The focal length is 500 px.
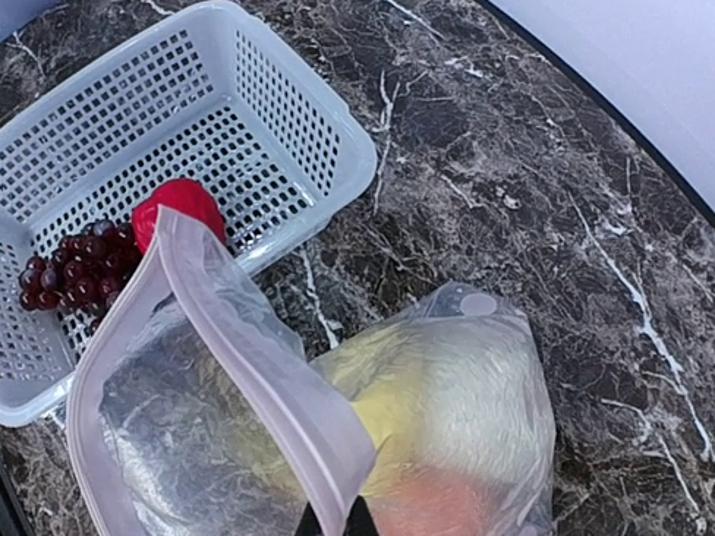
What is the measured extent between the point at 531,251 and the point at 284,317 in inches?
8.67

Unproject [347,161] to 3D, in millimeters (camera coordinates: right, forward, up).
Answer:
(-7, 362, 77)

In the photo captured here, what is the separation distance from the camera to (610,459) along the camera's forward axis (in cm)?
35.9

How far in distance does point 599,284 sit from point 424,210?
0.567ft

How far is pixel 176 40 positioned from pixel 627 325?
486 mm

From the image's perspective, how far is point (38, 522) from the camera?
34.5 centimetres

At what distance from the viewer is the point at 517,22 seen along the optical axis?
0.544 metres

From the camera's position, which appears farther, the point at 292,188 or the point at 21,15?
the point at 21,15

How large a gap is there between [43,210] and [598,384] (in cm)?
54.5

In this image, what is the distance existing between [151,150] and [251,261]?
235 millimetres

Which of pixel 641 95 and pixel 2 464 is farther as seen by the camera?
pixel 641 95

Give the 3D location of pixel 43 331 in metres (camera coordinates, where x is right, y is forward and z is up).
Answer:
(-0.283, 0.390, -0.059)

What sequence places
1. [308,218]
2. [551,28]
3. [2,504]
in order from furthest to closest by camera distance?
[551,28] > [2,504] > [308,218]

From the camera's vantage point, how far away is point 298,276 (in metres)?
0.424

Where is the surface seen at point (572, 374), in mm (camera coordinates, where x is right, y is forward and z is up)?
(179, 386, -88)

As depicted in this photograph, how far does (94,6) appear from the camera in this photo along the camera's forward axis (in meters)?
0.578

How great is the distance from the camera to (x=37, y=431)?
37.5 centimetres

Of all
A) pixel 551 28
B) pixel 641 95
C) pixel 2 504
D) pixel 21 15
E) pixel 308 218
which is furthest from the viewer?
pixel 21 15

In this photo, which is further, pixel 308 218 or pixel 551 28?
pixel 551 28

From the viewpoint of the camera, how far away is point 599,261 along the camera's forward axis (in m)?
0.420

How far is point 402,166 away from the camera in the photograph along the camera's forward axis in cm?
45.9

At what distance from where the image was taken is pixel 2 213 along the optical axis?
40.8 cm

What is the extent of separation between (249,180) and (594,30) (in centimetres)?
39.7
